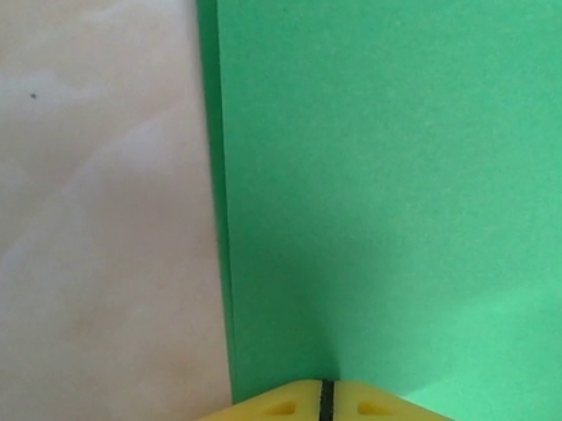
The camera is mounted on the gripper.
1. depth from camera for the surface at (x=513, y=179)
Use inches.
3.5 in
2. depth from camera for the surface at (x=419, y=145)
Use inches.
3.2 in
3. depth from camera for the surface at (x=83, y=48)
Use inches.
2.6 in
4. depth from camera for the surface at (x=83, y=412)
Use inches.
3.1 in
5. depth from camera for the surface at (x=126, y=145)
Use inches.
2.8 in
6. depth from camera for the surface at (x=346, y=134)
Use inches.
3.1 in
